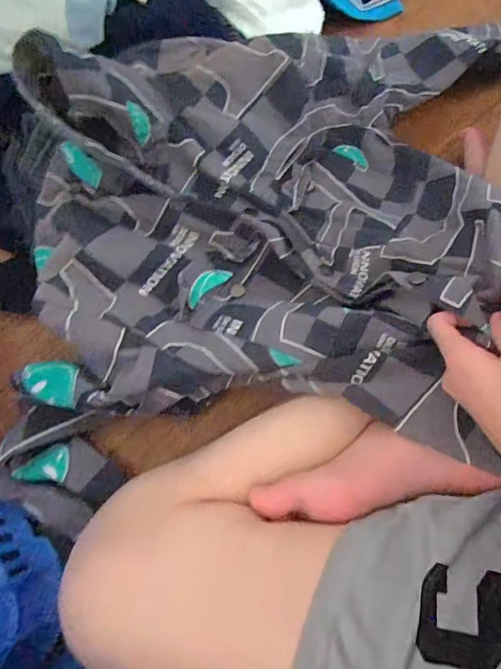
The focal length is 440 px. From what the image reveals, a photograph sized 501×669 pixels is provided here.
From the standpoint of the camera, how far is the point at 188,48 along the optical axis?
1.447 ft

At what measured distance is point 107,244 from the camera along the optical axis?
42.8 cm

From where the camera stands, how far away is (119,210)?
437mm

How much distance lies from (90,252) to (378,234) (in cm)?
27.5

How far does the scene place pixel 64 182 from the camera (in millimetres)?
458

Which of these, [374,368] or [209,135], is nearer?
[374,368]

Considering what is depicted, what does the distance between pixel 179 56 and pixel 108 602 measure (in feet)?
1.549

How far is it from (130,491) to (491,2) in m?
0.779

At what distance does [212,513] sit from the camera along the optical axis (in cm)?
34.6

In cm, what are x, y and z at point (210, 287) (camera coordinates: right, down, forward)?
(-3.7, -4.9, 44.3)

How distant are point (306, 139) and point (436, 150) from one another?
159 millimetres

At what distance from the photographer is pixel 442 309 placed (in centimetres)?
36.4

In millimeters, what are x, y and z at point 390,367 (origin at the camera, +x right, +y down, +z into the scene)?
(123, 27, 381)

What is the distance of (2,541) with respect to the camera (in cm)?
42.8

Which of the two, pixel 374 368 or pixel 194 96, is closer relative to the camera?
pixel 374 368

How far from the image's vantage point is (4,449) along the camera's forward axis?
0.445m

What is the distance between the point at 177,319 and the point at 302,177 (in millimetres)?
216

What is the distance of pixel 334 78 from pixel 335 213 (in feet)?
0.564

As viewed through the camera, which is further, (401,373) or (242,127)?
(242,127)

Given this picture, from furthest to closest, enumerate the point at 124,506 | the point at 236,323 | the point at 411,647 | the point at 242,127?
the point at 242,127 → the point at 236,323 → the point at 124,506 → the point at 411,647

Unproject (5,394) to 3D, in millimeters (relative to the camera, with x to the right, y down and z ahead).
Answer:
(-250, 57, 508)

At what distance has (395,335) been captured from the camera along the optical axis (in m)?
0.386

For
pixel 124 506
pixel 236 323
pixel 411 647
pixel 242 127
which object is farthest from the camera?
pixel 242 127
